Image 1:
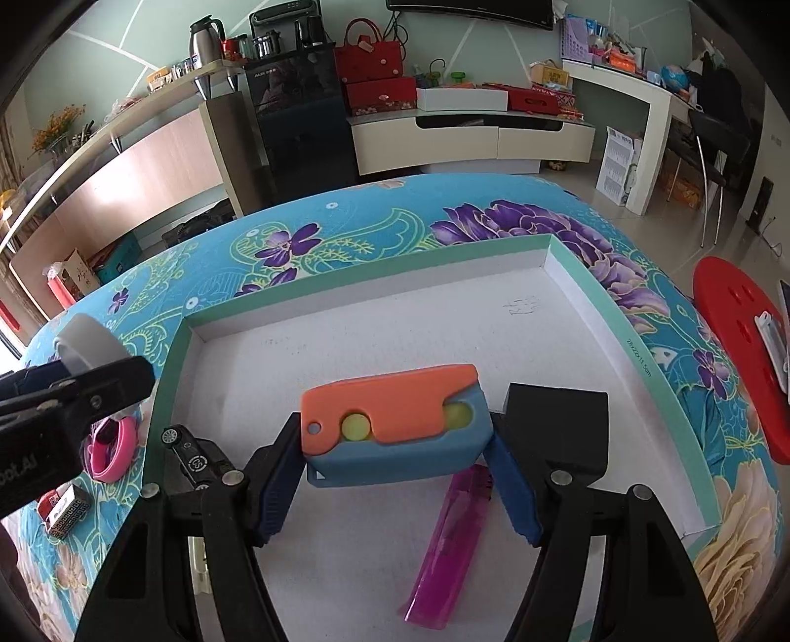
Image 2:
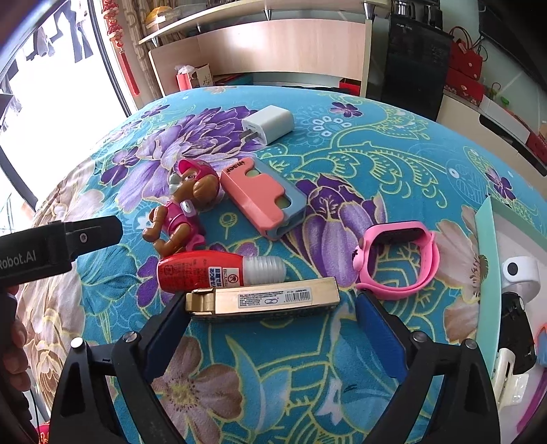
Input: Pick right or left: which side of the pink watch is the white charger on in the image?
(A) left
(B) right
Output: A
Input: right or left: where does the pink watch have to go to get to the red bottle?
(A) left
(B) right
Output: A
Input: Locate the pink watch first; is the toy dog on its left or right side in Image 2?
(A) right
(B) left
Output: B
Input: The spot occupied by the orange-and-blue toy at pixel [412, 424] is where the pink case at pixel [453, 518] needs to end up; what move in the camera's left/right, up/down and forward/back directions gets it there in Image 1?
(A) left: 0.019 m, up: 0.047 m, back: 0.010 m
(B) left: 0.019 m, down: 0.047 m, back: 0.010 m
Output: A
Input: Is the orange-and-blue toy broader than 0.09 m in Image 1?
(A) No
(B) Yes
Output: A
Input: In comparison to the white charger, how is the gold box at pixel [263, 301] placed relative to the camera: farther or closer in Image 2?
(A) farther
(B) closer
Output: B
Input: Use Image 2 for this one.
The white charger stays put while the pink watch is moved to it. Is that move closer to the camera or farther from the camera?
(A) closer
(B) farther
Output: B
